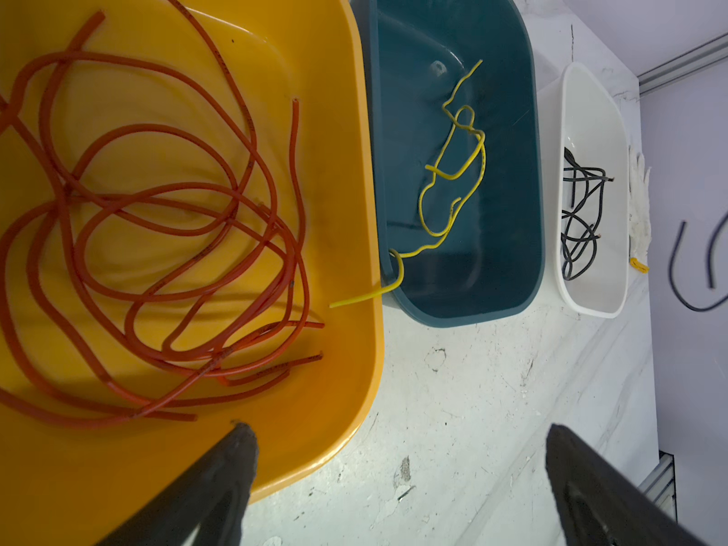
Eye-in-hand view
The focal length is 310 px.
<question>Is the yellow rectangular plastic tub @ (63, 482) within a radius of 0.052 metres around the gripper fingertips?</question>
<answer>No.</answer>
